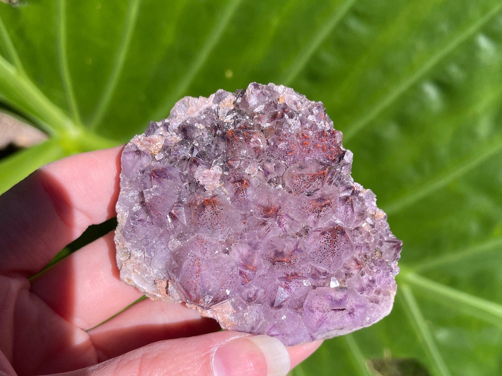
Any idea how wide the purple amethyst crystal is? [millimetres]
Close to 63 mm.
